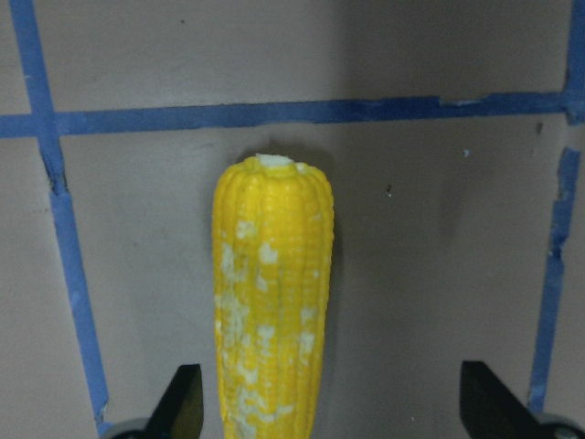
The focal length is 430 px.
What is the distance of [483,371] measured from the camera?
0.13 meters

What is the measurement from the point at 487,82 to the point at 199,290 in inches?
6.38

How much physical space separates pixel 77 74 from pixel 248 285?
0.370 ft

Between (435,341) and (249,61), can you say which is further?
(435,341)

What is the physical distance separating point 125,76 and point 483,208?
0.556ft

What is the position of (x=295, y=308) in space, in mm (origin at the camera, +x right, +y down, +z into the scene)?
(-2, 35, 166)

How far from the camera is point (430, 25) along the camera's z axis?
0.578ft

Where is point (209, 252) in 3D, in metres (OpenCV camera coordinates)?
(-0.043, 0.016, 0.203)

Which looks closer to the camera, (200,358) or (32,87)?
(32,87)

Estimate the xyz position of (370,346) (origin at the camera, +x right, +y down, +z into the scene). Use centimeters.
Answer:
(3.7, 6.7, 22.3)

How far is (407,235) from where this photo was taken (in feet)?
0.67

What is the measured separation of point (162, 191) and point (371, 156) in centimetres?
9.6

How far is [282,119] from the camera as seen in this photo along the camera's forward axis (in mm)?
185

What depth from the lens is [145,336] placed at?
216 mm

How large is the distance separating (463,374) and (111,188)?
6.33 inches

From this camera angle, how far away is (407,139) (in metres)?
0.19

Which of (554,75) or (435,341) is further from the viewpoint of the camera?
(435,341)

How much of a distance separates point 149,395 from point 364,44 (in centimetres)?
20.3

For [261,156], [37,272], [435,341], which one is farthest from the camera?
[435,341]

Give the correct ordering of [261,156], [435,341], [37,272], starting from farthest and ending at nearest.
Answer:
[435,341], [37,272], [261,156]

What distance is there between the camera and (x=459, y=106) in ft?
0.61

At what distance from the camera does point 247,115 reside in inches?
7.22

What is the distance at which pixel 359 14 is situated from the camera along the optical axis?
0.17 meters
